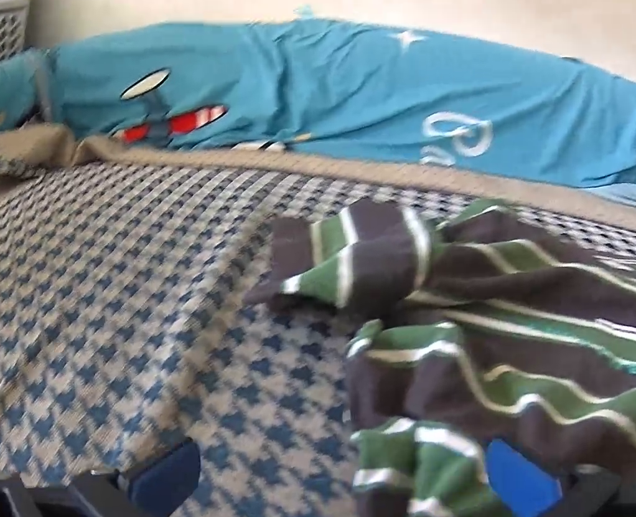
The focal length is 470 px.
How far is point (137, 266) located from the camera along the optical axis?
1.147 feet

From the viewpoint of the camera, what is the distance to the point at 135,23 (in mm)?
626

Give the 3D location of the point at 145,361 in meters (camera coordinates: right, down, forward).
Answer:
(-0.102, 0.058, 0.257)

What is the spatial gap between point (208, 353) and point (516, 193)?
14.82 inches

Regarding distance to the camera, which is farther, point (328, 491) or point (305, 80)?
point (305, 80)

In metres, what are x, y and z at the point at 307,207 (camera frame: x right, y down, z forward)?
(-0.010, -0.048, 0.436)

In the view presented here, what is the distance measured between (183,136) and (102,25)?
0.306 metres

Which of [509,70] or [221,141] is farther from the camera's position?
[221,141]

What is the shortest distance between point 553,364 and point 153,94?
55.8cm

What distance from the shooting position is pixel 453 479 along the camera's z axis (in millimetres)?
163

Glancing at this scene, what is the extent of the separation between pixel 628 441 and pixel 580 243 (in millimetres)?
260

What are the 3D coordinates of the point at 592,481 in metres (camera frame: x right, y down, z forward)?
(0.058, 0.045, 0.077)

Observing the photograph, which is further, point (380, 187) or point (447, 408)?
point (380, 187)

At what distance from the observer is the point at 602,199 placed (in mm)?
461

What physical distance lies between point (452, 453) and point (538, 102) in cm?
44.5

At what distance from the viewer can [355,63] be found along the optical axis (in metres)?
0.512

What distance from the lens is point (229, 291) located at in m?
0.318

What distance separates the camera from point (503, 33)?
532 millimetres

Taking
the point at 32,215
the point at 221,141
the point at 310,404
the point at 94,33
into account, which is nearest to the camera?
the point at 310,404

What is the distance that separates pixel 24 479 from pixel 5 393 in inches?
2.63

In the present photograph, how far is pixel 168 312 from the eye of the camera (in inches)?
11.90

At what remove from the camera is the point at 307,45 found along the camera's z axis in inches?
20.39

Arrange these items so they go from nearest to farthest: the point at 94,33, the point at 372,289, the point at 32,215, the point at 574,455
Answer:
1. the point at 574,455
2. the point at 372,289
3. the point at 32,215
4. the point at 94,33
